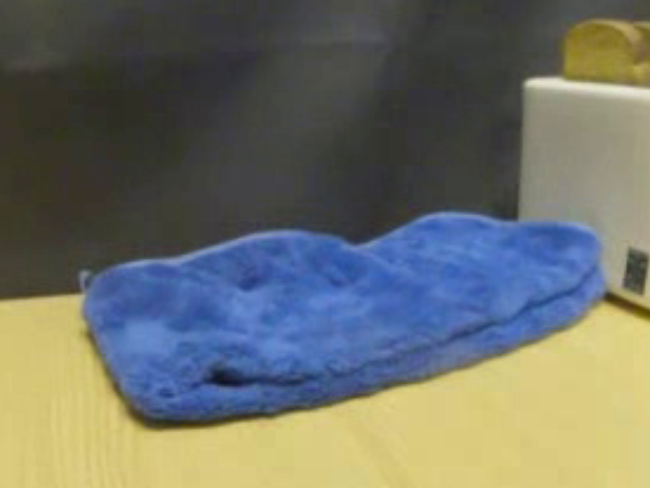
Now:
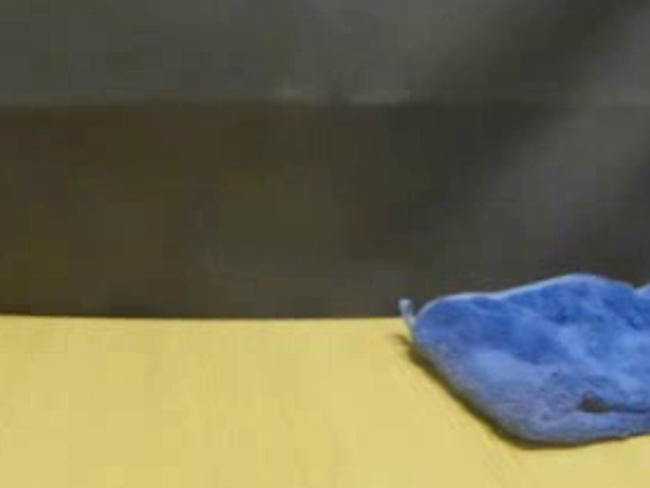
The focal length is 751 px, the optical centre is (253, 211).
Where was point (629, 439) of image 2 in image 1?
[281, 415]
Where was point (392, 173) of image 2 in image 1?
[61, 141]
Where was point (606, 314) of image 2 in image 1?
[302, 273]
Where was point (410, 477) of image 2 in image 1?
[8, 461]
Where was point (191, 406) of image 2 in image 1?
out of view
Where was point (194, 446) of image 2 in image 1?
out of view
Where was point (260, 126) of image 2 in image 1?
out of view
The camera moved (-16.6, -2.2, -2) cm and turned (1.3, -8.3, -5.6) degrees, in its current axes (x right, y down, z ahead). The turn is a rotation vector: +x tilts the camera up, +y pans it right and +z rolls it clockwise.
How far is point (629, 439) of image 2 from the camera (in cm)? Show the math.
Match in image 1: (281, 415)
Lens distortion: too large to triangulate
Depth by eye ≈ 39.5 cm
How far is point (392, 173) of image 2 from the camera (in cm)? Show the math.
Match in image 1: (61, 141)
Lens distortion: too large to triangulate
Depth by eye ≈ 58.1 cm
